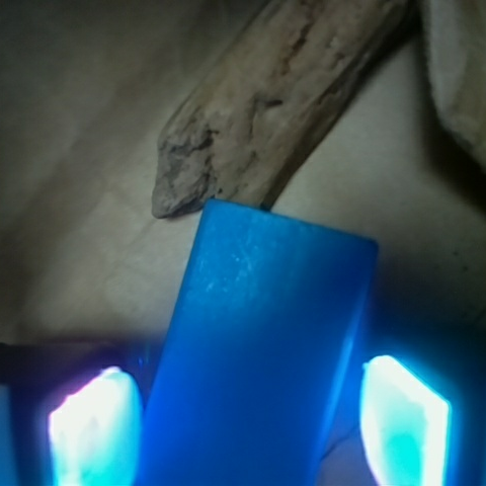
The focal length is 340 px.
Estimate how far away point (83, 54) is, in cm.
6.3
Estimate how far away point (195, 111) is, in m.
0.055
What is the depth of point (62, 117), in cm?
6.6
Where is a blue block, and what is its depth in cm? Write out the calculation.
Location: (253, 365)
Endpoints: (167, 337), (340, 385)
Size in pixels = √((340 - 167)² + (385 - 337)²) = 180 px
Real size ≈ 2.9 cm
Depth = focal length × real size / size in pixels = 340 × 2.9 / 180 = 5.5 cm
